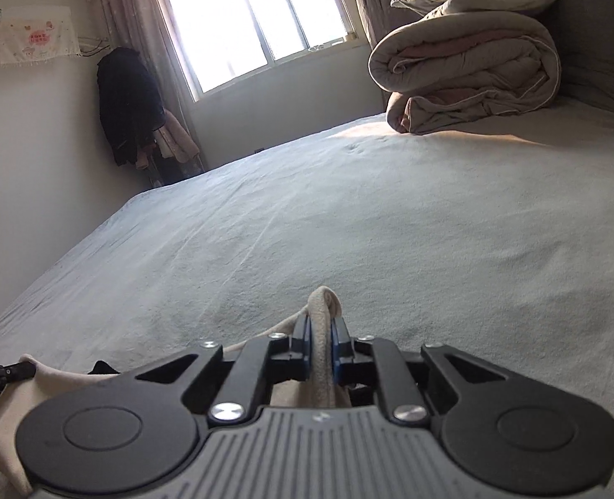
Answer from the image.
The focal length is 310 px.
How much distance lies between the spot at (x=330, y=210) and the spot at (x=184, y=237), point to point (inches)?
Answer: Best guess: 12.3 inches.
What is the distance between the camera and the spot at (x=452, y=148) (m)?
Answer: I'd say 0.494 meters.
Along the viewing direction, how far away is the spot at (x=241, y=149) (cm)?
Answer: Looks like 241.5 centimeters.
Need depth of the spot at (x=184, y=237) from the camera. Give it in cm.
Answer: Around 58.2 centimeters.
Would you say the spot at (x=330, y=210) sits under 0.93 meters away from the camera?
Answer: yes
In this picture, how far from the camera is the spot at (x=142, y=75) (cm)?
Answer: It's roughly 193.5 centimeters from the lens.
